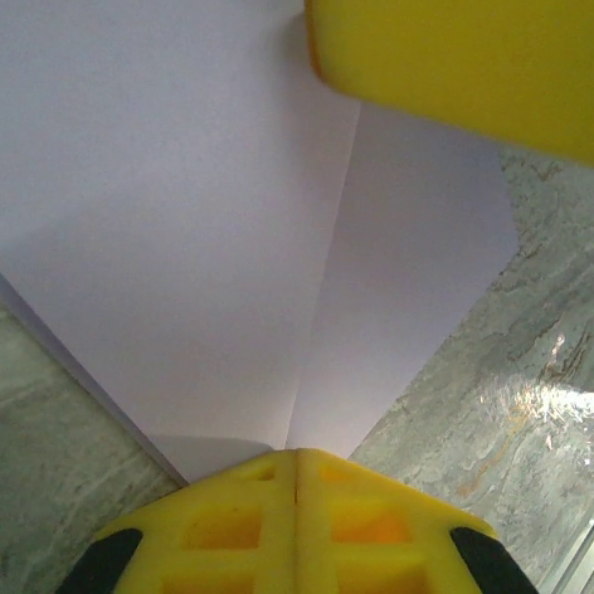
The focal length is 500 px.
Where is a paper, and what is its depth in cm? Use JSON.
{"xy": [137, 159], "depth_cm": 6.7}
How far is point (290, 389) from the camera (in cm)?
9.1
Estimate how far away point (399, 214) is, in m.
0.100
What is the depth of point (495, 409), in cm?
13.9
